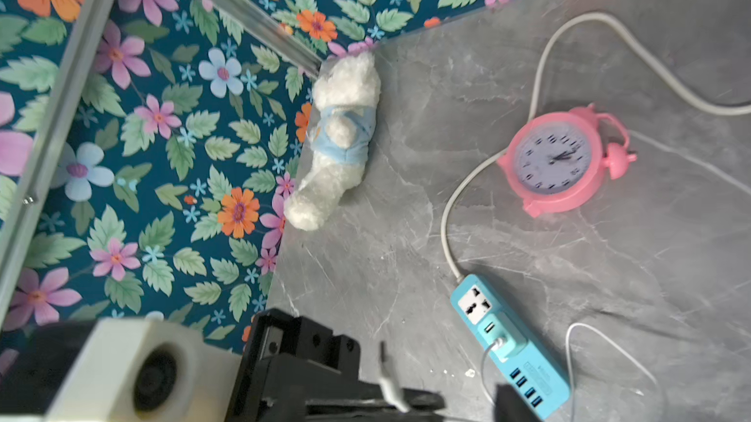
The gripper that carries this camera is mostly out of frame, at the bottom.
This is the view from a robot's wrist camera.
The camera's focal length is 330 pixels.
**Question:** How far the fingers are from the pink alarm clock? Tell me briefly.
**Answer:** Approximately 35.1 cm.

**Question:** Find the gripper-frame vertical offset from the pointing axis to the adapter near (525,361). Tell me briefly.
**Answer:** It's 20.0 cm down.

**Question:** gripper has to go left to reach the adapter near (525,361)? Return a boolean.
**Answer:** False

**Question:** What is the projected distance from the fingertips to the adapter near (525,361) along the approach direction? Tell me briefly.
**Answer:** Roughly 19.1 cm ahead of the tips.

